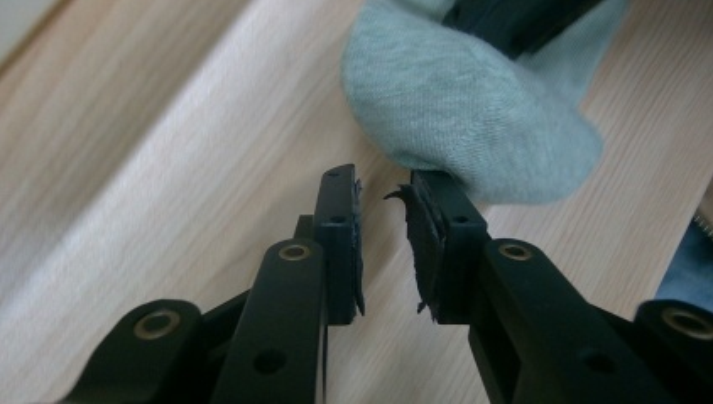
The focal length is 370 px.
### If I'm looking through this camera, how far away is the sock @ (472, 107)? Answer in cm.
It's roughly 8.7cm from the lens.

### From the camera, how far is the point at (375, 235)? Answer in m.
Estimated at 0.120m.

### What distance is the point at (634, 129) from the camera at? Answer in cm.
Maybe 13.8cm.

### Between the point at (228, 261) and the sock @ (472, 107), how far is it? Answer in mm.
The distance is about 82mm.

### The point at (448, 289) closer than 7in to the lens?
yes

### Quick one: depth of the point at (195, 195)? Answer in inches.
About 4.4in.

